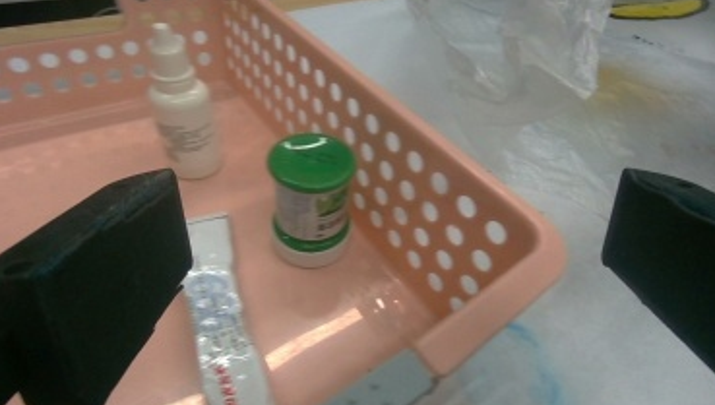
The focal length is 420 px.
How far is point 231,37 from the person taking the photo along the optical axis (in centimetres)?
29.3

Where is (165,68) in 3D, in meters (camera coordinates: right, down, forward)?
(-0.093, -0.065, 0.209)

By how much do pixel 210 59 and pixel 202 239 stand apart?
0.17m

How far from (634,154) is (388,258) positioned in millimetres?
225

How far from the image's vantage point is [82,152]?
0.26 metres

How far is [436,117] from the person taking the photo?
1.048ft

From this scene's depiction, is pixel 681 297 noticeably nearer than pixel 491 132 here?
Yes

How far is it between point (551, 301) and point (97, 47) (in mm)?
307

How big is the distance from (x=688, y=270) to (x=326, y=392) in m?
0.14

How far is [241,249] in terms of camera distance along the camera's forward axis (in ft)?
0.72

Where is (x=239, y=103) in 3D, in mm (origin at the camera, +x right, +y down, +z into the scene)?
(-85, -72, 310)

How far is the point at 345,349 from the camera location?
0.18 m

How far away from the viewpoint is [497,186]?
14.4 cm

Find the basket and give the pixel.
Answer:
(508, 258)

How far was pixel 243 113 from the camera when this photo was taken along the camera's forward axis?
0.991 ft

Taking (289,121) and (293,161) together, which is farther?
(289,121)

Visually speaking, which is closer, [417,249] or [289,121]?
[417,249]

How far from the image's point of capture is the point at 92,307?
0.06m
